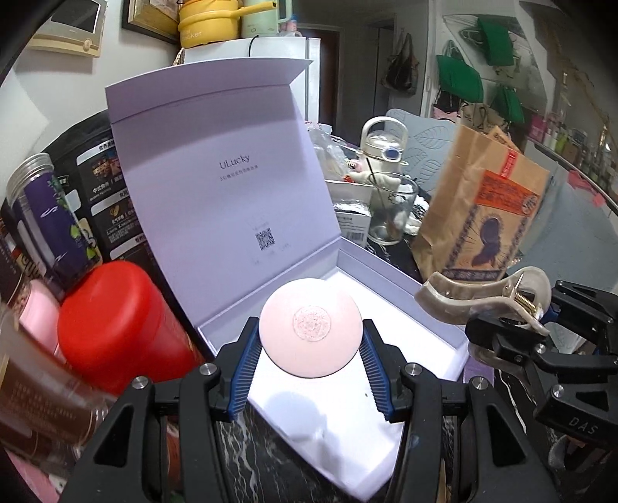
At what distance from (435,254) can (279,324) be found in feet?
0.921

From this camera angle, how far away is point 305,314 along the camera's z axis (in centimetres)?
10.9

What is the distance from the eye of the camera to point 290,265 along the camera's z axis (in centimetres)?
27.9

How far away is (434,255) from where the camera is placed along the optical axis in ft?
1.007

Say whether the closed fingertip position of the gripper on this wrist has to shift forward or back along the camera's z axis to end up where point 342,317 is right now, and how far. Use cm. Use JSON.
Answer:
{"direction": "back", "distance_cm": 2.1}

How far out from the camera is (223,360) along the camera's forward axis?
0.083 metres

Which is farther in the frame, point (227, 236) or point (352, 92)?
point (352, 92)

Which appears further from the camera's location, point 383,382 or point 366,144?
point 366,144

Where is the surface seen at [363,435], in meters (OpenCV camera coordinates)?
(0.055, 0.173, 0.186)

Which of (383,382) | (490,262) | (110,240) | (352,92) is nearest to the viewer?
(383,382)

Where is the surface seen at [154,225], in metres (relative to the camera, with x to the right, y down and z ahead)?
(-0.139, -0.032, 0.180)

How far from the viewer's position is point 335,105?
3197 millimetres

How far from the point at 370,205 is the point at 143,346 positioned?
0.357 metres

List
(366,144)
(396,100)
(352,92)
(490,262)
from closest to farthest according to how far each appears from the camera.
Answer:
(490,262), (366,144), (396,100), (352,92)

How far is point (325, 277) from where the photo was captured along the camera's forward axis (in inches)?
13.48

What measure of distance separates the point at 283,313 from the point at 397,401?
2.53 inches

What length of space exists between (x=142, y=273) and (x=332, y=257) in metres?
0.249

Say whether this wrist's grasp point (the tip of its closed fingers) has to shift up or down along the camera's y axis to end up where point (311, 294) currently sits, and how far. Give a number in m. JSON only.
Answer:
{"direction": "up", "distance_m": 0.019}

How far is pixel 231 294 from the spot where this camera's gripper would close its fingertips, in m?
0.131

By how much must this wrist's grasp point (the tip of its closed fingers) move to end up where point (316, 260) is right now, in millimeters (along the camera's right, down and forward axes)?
(12, -36, 178)

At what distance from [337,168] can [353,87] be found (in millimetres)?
3297

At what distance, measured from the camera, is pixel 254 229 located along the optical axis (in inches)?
9.63

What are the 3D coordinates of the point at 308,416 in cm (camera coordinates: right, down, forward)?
(0.1, 15.6, 20.2)

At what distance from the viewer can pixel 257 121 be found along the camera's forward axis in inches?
9.09

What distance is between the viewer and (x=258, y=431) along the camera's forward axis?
0.191 metres

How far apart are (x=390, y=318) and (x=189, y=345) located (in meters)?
0.239

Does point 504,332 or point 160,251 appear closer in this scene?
point 504,332
